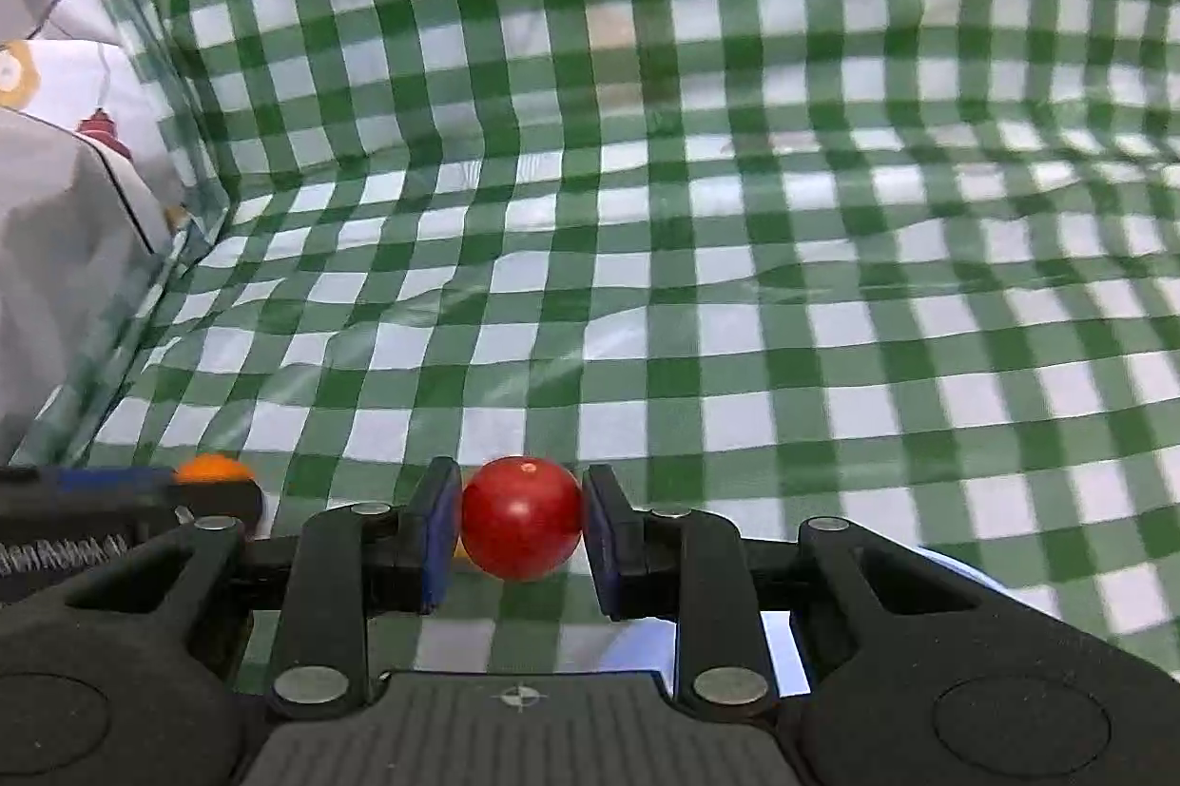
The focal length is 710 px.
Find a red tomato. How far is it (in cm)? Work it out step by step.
Location: (520, 505)
Edges: (521, 457), (521, 580)
Size in pixels = 580 - 457 = 123 px
Actual size ≈ 2.4 cm
Distance from the camera = focal length × actual size / size in pixels = 710 × 2.4 / 123 = 13.9 cm
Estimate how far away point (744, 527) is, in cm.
28.7
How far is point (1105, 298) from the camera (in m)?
0.312
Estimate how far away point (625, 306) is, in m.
0.394
